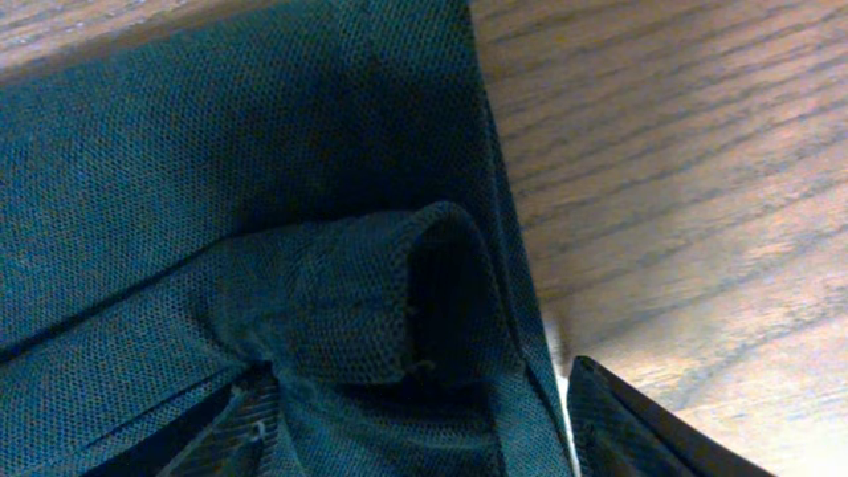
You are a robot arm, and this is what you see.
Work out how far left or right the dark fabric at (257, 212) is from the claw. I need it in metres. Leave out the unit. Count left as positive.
+0.033
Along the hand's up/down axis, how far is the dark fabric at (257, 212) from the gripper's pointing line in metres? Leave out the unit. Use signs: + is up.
+0.039
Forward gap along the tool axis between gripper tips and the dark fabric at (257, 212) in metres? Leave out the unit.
0.011
